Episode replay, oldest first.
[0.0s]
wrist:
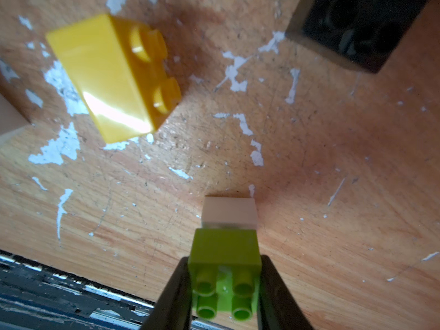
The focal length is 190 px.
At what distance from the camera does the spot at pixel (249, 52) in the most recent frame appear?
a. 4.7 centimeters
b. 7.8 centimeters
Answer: b
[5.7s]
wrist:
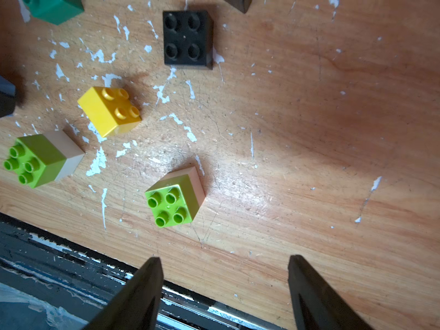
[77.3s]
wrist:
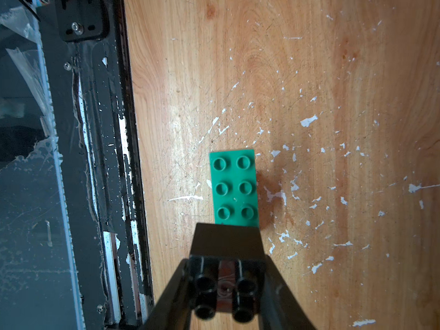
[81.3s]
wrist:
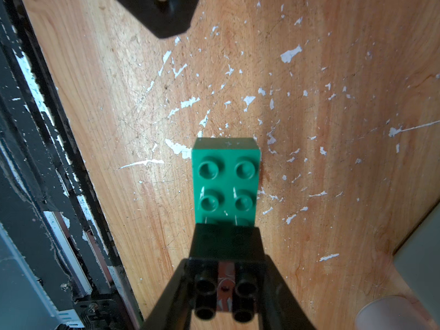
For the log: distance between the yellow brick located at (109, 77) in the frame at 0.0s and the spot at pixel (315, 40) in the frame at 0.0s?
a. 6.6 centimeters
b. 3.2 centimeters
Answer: a
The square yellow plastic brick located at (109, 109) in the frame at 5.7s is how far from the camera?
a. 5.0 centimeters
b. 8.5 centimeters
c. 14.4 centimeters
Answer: c
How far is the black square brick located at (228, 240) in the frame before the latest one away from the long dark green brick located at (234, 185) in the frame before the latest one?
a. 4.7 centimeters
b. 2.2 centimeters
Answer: a
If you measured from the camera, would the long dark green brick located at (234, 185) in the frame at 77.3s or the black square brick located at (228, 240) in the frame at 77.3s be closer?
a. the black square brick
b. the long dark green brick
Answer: a
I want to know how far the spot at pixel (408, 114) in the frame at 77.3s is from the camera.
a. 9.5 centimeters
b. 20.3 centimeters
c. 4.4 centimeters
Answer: b
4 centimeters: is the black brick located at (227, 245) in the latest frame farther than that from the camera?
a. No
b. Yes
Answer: b
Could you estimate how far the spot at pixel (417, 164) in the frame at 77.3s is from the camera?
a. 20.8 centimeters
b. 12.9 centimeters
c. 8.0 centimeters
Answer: a
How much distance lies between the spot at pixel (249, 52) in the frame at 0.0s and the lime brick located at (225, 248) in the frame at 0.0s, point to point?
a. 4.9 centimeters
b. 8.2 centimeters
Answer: b
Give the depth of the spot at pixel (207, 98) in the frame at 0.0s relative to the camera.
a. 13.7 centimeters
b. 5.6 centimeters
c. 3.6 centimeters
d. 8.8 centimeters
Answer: d
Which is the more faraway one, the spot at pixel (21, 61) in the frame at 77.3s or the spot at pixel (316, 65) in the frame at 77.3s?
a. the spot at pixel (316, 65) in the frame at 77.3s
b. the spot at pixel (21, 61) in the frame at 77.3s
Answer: b
